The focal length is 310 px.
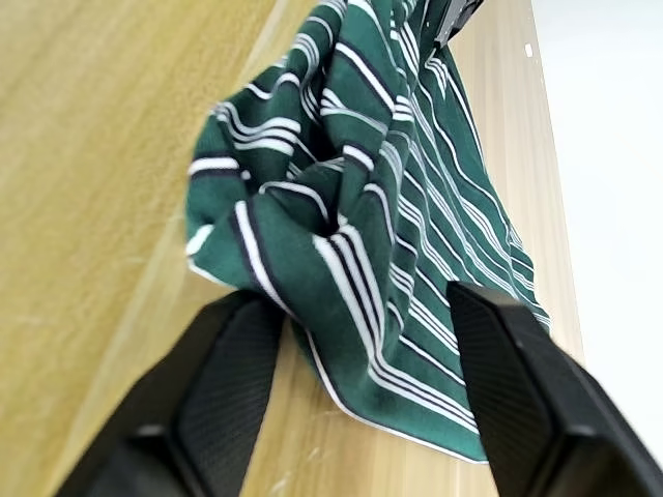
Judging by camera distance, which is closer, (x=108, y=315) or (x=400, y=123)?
(x=108, y=315)

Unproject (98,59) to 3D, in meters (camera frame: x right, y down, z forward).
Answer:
(-0.077, -0.066, 0.100)

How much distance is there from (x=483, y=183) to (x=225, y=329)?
27.6 centimetres

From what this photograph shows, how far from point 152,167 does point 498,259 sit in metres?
0.26

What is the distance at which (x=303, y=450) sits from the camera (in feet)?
0.37

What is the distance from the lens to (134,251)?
0.10 m

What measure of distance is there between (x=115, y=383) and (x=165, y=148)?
74 millimetres

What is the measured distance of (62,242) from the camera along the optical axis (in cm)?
8.9

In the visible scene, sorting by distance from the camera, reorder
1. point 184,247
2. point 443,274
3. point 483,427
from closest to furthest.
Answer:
point 483,427 → point 184,247 → point 443,274

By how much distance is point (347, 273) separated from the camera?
0.09 meters

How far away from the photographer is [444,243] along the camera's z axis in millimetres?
200

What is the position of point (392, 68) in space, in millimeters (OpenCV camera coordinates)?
(22, -79, 127)

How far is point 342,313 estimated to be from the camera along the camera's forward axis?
0.09m

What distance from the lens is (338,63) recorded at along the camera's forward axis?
0.12 meters

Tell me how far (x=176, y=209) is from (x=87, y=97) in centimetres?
4.3

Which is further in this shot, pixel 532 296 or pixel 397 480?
pixel 532 296

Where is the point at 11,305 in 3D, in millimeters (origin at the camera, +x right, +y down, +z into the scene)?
(-84, 11, 80)

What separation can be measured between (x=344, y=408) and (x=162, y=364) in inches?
2.96

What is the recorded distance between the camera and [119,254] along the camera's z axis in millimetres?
97

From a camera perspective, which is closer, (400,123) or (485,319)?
(485,319)

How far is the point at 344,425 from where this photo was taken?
0.13 m

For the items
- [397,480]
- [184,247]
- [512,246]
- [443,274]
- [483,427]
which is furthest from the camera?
[512,246]

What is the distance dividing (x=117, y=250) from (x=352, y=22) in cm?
11.8
